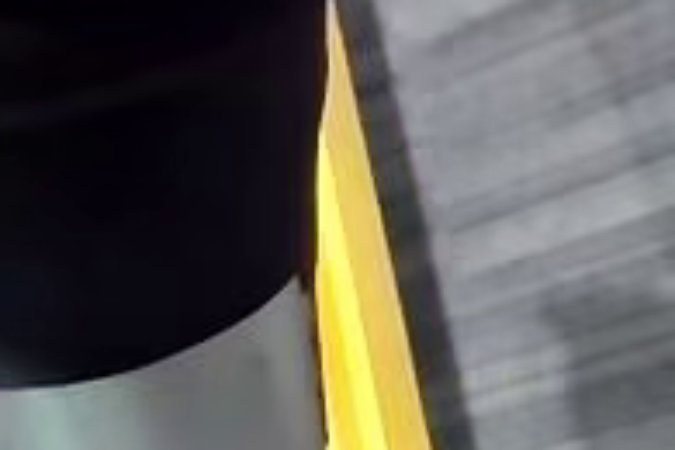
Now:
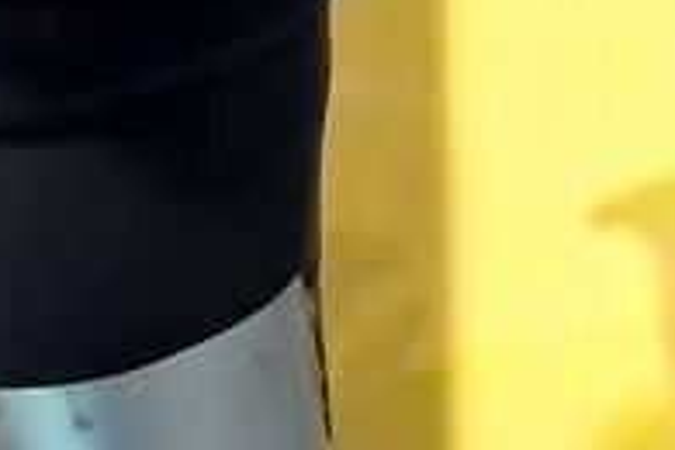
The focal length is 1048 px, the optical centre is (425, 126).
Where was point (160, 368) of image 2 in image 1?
on the gripper
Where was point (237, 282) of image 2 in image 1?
on the gripper
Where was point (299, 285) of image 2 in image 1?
on the gripper
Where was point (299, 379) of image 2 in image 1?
on the gripper
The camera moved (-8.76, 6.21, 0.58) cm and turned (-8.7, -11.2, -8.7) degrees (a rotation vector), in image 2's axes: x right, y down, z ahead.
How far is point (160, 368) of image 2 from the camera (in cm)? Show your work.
In image 1: it moves with the camera, so can't triangulate
Depth ≈ 7.0 cm
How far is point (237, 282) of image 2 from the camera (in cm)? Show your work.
In image 1: it moves with the camera, so can't triangulate
Depth ≈ 6.8 cm
